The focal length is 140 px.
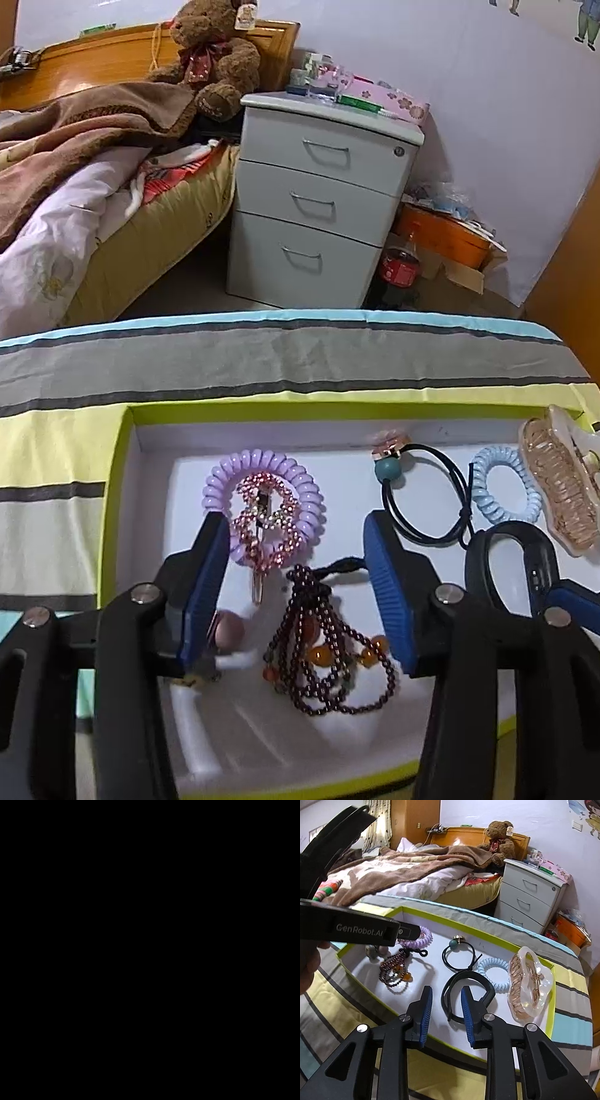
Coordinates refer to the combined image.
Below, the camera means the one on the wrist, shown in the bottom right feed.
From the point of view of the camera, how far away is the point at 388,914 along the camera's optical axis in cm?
22.3

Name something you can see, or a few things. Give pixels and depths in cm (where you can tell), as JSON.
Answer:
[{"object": "blue coil tie", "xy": [493, 971]}, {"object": "dark bead bracelet", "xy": [396, 968]}, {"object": "teal bead", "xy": [453, 944], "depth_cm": 20.8}, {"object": "black band", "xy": [467, 984]}]

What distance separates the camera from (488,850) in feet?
2.976

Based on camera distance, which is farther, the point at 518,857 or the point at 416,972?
the point at 518,857

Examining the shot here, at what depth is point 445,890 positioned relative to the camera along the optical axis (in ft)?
2.247

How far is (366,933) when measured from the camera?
0.274 feet

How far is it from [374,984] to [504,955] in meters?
0.185

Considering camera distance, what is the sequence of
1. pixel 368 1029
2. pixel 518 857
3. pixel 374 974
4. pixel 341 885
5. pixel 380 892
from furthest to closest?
pixel 518 857 → pixel 341 885 → pixel 380 892 → pixel 374 974 → pixel 368 1029

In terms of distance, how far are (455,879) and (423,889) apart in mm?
270

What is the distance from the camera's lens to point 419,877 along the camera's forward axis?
62.5 cm

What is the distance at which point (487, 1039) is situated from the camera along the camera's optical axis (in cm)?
6.4

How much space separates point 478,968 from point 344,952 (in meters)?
0.190

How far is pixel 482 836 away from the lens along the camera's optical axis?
110.7 cm

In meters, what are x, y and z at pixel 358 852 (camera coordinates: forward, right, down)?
(1.543, -1.471, -1.626)

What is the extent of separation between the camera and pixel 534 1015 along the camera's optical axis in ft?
0.377

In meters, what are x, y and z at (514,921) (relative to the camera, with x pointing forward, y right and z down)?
(0.906, 0.449, -0.201)

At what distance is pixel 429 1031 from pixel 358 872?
111.7 cm

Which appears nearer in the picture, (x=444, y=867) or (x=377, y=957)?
(x=377, y=957)
